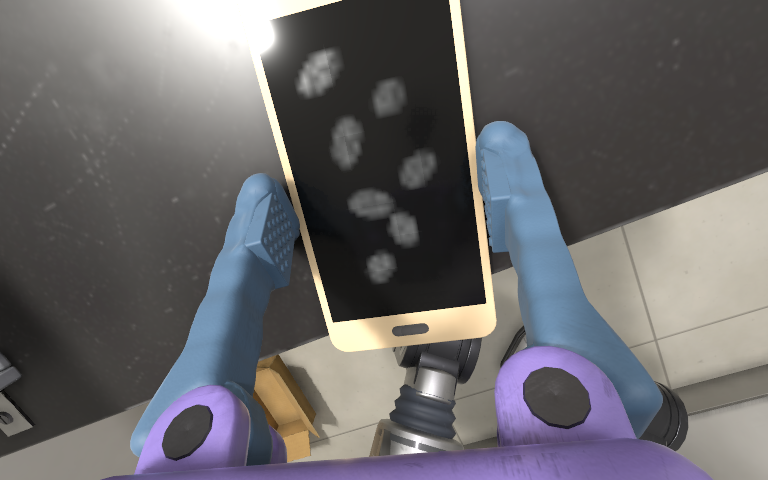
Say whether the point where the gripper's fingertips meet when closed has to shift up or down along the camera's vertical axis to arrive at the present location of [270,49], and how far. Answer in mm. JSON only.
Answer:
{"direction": "up", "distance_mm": 48}

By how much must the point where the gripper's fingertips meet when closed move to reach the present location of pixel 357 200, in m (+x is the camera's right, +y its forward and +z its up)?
(-0.009, 0.007, -0.006)

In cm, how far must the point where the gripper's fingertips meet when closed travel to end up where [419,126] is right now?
2.6

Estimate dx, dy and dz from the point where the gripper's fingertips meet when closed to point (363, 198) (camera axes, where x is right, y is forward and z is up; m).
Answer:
(-0.007, 0.006, -0.005)

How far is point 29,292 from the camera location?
0.176 m

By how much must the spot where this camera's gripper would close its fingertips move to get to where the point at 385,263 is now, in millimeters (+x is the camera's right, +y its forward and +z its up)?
(2, 14, -32)

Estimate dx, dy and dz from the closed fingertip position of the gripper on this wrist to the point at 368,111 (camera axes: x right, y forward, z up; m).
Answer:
(-0.004, -0.004, 0.027)

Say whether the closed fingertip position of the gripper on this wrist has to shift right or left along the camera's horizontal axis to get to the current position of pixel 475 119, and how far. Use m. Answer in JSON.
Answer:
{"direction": "right", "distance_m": 0.036}

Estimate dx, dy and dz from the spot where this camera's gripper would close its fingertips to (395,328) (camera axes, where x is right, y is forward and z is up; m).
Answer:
(0.007, 0.024, -0.062)

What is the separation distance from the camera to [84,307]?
17.6cm

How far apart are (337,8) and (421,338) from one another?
136 millimetres

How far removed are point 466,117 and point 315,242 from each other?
7.9cm

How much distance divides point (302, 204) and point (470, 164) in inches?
2.74

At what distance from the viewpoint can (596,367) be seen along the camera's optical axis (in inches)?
2.16

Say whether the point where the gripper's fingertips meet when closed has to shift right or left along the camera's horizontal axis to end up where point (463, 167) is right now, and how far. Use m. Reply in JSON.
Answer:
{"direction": "right", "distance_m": 0.032}

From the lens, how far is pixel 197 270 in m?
0.163

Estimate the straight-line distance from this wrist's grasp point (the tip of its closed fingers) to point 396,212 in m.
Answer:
0.014

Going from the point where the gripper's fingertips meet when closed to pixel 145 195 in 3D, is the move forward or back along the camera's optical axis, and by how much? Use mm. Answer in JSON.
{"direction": "forward", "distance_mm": 19}

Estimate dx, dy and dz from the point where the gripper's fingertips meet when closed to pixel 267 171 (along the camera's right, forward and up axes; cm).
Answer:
(-4.7, 1.0, 0.7)

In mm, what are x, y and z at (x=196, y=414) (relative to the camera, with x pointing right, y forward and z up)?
(-35, 64, -33)
